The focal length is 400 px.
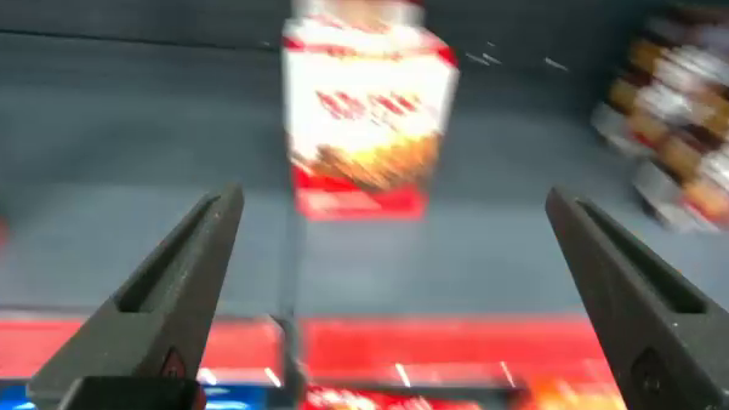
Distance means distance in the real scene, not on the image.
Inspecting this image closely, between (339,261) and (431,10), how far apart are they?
0.34m

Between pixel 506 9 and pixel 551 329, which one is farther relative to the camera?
pixel 506 9

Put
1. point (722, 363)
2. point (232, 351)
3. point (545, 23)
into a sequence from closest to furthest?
point (722, 363)
point (232, 351)
point (545, 23)

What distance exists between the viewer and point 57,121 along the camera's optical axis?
0.40m

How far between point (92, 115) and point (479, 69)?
46.8 centimetres

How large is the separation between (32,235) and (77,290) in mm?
72

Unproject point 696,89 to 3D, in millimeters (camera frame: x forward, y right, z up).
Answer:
(388, 332, 116)

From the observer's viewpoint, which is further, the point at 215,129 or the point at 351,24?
the point at 215,129

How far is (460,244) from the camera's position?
33.5 cm

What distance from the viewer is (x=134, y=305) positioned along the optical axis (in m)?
0.08

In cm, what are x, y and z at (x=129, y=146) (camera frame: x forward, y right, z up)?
(38.3, -22.7, 5.7)

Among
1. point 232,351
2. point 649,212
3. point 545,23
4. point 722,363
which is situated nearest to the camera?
point 722,363

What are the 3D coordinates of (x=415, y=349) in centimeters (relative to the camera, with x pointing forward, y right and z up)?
(28.3, 3.7, -10.4)

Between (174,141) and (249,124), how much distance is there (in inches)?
2.97

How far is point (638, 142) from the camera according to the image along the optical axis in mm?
446

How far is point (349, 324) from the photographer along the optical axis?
10.81 inches

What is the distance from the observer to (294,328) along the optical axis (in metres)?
0.27

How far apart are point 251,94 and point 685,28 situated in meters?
0.47

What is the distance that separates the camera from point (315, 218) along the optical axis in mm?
335

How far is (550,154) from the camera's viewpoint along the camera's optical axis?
44.9 centimetres

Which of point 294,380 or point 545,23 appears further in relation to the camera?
point 545,23

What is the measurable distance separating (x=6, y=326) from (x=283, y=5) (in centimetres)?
38.8

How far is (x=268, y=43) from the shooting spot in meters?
0.49
